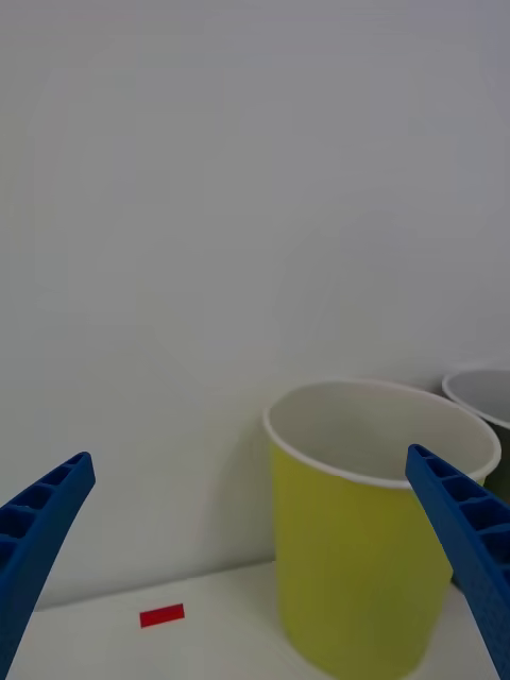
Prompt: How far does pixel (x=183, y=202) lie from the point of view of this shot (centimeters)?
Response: 38.3 centimeters

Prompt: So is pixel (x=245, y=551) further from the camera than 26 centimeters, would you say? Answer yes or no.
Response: yes

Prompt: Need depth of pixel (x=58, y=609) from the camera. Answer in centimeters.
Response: 43.8 centimeters

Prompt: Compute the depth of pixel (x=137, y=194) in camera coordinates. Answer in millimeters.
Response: 370 millimeters

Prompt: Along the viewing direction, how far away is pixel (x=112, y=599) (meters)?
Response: 0.451 meters

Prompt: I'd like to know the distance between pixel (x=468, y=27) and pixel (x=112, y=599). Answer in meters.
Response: 0.707 meters

